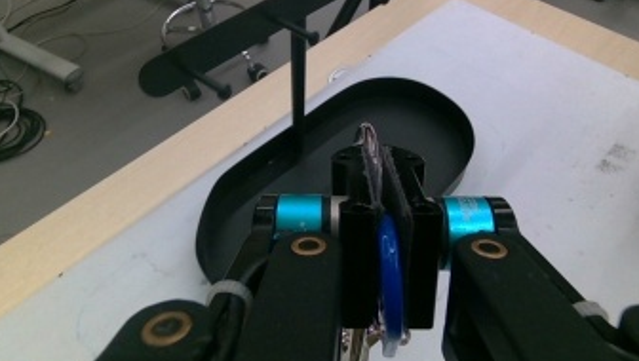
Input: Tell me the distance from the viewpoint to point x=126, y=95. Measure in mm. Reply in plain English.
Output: Depth: 1395 mm.
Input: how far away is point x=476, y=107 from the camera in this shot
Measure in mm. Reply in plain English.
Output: 461 mm, roughly.
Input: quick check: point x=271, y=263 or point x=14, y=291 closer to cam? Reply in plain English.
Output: Should be point x=271, y=263.
